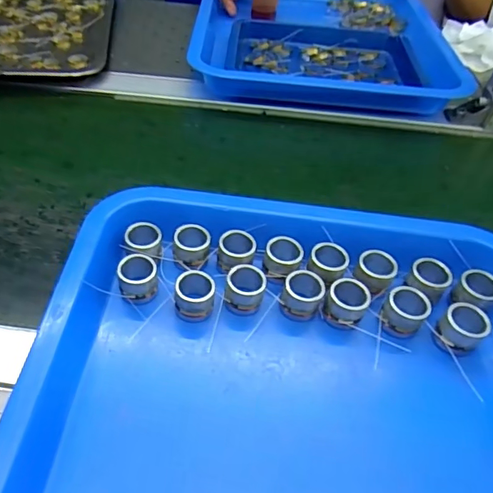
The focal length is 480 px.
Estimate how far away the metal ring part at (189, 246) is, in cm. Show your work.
Edge pixels: (191, 223), (191, 269)
Actual size ~ 3.2 cm
Size in pixels = 269 - 223 = 46 px
Distance = focal length * actual size / size in pixels = 480 * 3.2 / 46 = 33.4 cm
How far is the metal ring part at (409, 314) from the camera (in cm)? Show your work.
Edge pixels: (381, 310), (431, 310)
Actual size ~ 3.2 cm
Size in pixels = 431 - 381 = 50 px
Distance = focal length * actual size / size in pixels = 480 * 3.2 / 50 = 30.7 cm
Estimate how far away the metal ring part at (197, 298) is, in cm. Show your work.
Edge pixels: (194, 270), (194, 321)
Actual size ~ 3.3 cm
Size in pixels = 321 - 270 = 51 px
Distance = focal length * actual size / size in pixels = 480 * 3.3 / 51 = 31.1 cm
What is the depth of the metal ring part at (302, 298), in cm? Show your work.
Edge pixels: (302, 269), (302, 320)
Actual size ~ 3.3 cm
Size in pixels = 320 - 269 = 51 px
Distance = focal length * actual size / size in pixels = 480 * 3.3 / 51 = 31.1 cm
